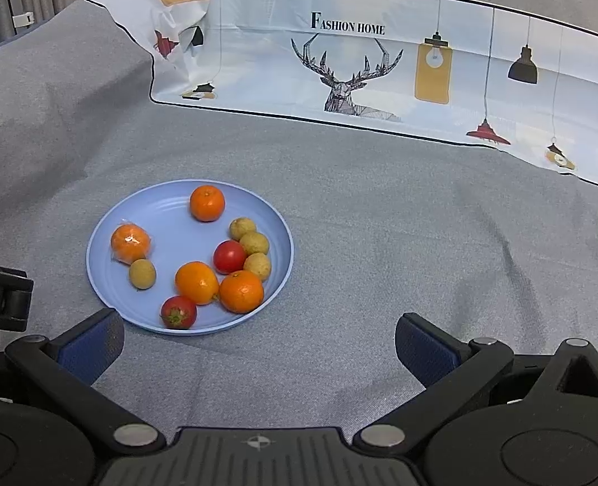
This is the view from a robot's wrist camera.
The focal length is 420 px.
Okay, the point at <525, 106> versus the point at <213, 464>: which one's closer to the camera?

the point at <213, 464>

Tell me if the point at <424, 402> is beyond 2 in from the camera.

yes

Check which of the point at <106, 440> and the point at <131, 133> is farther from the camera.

the point at <131, 133>

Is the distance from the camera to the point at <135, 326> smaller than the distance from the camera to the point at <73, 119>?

yes

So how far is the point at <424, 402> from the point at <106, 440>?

2 in

